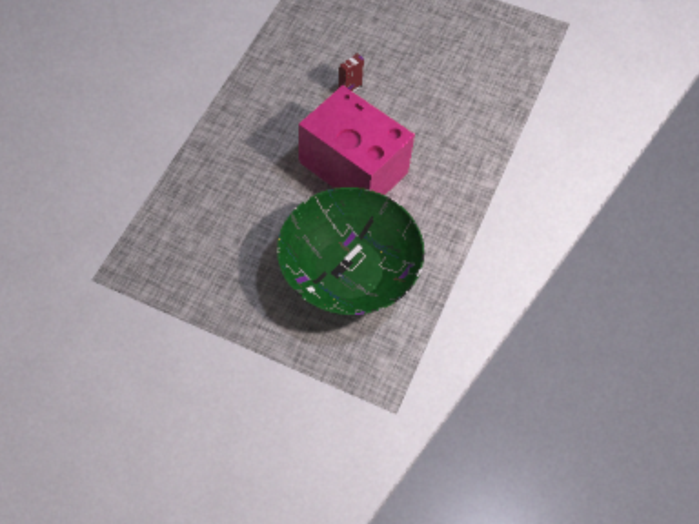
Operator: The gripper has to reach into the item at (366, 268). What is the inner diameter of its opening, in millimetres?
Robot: Roughly 157 millimetres.
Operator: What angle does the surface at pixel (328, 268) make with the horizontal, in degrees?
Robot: Roughly 0°.
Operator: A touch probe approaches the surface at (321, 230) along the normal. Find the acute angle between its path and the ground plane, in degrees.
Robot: Roughly 48°.
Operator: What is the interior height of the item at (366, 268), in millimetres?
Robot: Roughly 44 millimetres.
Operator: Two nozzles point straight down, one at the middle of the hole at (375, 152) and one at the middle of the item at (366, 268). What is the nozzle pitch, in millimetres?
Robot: Roughly 115 millimetres.
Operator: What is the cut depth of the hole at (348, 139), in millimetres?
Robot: Roughly 6 millimetres.
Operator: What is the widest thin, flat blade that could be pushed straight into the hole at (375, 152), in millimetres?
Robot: Roughly 20 millimetres.
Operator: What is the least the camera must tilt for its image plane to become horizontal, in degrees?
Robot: Roughly 30°.
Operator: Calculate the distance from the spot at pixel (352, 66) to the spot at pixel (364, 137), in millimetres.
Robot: Roughly 130 millimetres.
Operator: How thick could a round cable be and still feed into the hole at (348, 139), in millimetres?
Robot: Roughly 30 millimetres.
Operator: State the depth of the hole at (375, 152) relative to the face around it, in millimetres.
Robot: Roughly 9 millimetres.
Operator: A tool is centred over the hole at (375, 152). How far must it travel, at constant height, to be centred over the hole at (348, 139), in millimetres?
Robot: Roughly 35 millimetres.
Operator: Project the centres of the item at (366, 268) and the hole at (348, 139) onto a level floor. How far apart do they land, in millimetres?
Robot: Roughly 130 millimetres.
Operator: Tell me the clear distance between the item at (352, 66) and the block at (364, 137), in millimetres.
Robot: Roughly 43 millimetres.
